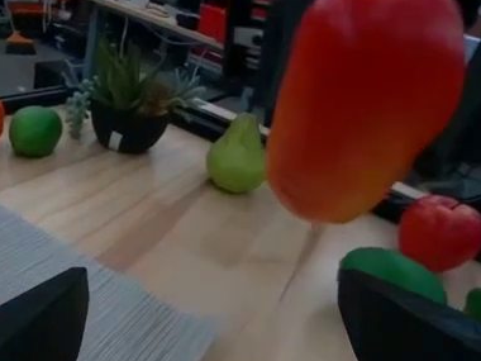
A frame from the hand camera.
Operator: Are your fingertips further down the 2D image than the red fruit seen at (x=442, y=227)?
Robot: Yes.
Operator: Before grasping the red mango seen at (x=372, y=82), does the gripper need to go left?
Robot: No
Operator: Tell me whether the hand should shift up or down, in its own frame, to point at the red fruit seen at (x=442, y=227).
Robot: For pointing at the red fruit seen at (x=442, y=227), the required vertical shift in the tool frame is down.
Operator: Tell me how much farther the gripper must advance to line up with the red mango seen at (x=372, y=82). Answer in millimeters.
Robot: The approach depth from the fingertips to the red mango seen at (x=372, y=82) is about 38 mm.
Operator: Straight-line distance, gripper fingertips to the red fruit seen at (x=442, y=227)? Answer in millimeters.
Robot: The red fruit seen at (x=442, y=227) lies roughly 400 mm from the fingertips.
